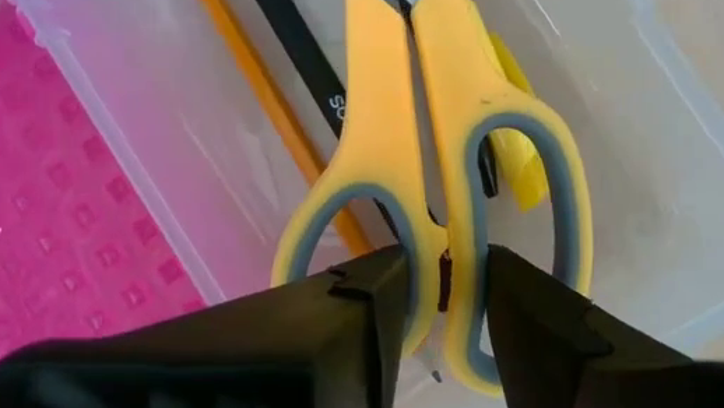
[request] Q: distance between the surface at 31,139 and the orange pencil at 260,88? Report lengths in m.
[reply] 0.095
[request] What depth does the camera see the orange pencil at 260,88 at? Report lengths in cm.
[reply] 14.7
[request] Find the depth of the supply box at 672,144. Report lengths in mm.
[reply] 131
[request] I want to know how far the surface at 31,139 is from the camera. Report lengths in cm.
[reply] 17.5
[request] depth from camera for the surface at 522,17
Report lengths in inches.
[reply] 5.4
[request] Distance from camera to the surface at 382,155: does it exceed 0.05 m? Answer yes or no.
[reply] yes
